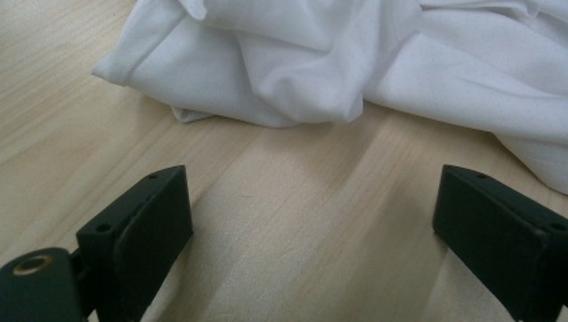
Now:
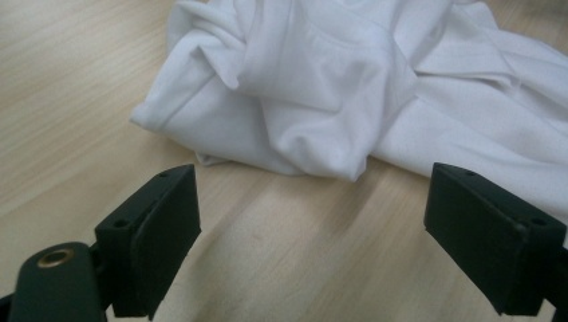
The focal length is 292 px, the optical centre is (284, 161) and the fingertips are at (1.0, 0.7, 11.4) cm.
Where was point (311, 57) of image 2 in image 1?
out of view
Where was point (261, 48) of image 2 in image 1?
out of view
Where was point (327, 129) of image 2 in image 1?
[317, 70]
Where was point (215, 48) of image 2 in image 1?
out of view
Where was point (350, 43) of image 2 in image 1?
out of view
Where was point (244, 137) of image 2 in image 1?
[224, 86]
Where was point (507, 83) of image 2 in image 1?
[522, 11]
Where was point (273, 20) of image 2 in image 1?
out of view
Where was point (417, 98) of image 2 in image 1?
[419, 33]
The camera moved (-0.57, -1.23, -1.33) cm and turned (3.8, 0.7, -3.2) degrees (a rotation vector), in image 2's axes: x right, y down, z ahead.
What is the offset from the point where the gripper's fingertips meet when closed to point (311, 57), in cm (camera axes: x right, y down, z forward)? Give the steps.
Same point in image 1: out of view, so can't triangulate
Estimated depth ~ 11.7 cm
Right of the camera = (x - centre x) * depth / focal length = (311 - 284) * 11.7 / 292 = 1.1 cm
Down from the camera = (y - centre y) * depth / focal length = (57 - 161) * 11.7 / 292 = -4.2 cm
Offset = (right, down, depth) - fingertips = (1.1, -4.2, 11.7) - (1.0, 0.7, 11.4) = (0.1, -4.9, 0.3) cm
Would the fingertips close on that exact spot? no
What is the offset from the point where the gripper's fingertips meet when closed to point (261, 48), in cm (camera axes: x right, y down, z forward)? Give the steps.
Same point in image 1: out of view, so can't triangulate
Estimated depth ~ 10.1 cm
Right of the camera = (x - centre x) * depth / focal length = (261 - 284) * 10.1 / 292 = -0.8 cm
Down from the camera = (y - centre y) * depth / focal length = (48 - 161) * 10.1 / 292 = -3.9 cm
Offset = (right, down, depth) - fingertips = (-0.8, -3.9, 10.1) - (1.0, 0.7, 11.4) = (-1.8, -4.6, -1.3) cm
Would the fingertips close on that exact spot? no
